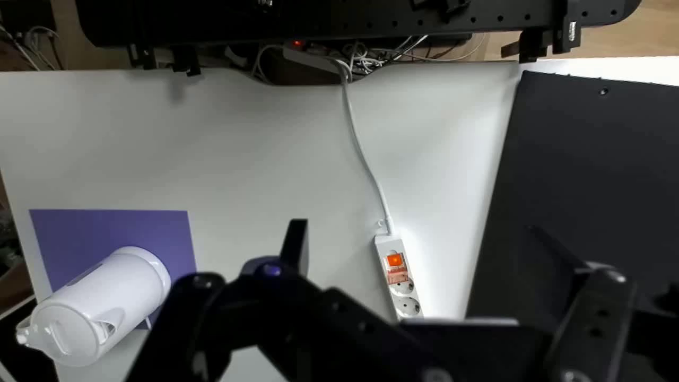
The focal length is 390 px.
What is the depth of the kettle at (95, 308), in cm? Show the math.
Physical size ≈ 12.3 cm
Edges: (71, 280), (121, 339)
Size in the image = sqrt((121 - 71)^2 + (339 - 280)^2) = 77 px
Depth = focal length * physical size / size in the image = 390 * 12.3 / 77 = 62.3 cm
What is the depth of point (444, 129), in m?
0.599
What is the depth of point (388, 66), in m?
0.583
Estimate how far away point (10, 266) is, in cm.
126.2
